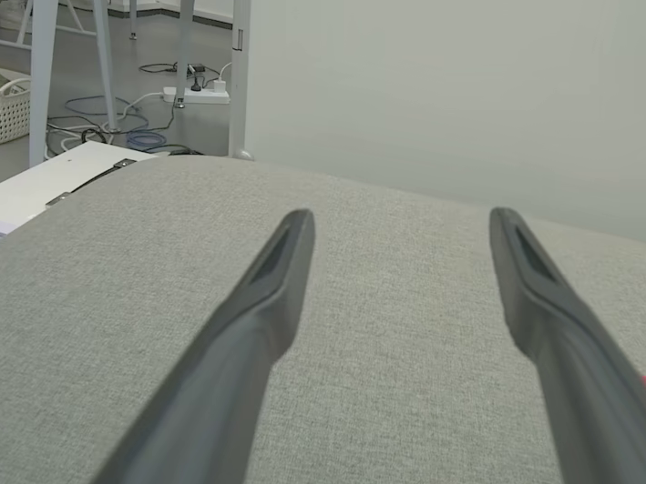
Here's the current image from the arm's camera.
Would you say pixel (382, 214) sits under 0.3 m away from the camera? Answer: no
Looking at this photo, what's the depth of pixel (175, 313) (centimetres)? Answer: 31.6
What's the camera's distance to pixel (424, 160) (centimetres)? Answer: 73.2
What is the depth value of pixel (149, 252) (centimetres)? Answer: 37.1
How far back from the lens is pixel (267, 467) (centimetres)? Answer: 24.0
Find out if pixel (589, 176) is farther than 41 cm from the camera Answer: yes
